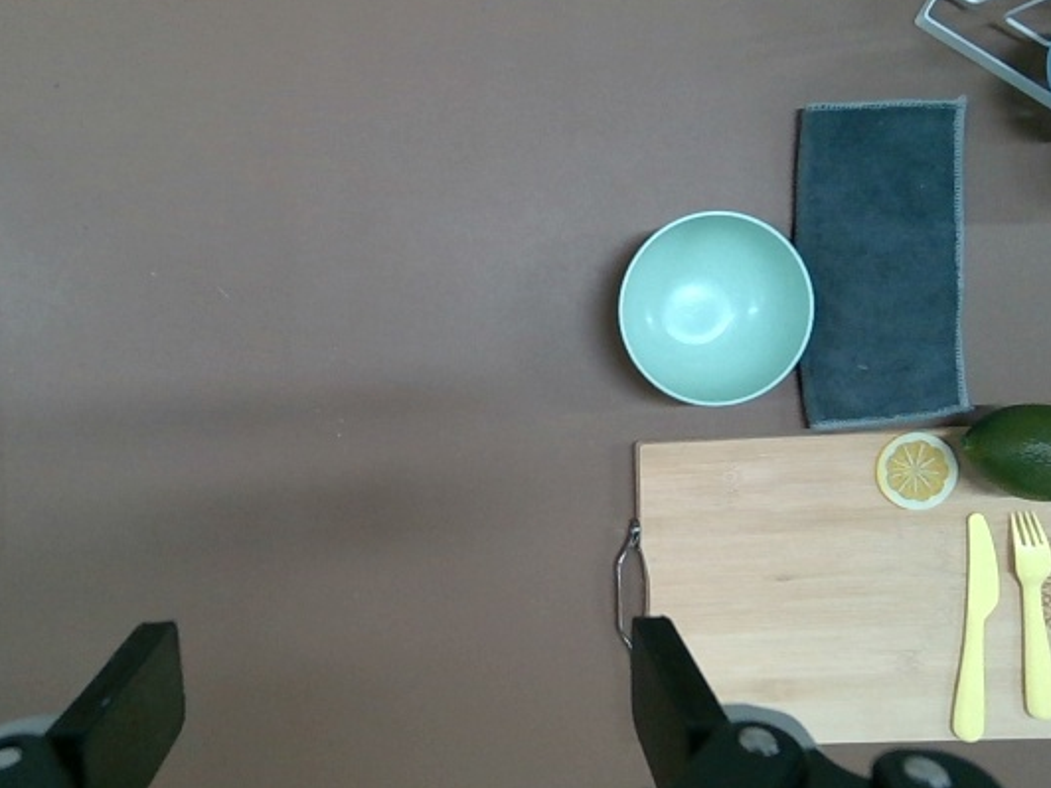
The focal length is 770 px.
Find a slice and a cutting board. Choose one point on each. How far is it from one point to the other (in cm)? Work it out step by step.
Slice: at (917, 469), depth ≈ 56.1 cm
Cutting board: at (812, 595), depth ≈ 57.0 cm
Gap in the image plane ≈ 12.1 cm
Depth gap = 57.0 - 56.1 = 0.9 cm
Straight-line distance = √(gap in the image plane² + depth gap²) = √(12.1² + 0.9²) = 12.1 cm
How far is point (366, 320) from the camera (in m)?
0.580
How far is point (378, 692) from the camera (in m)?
0.595
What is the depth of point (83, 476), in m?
0.592
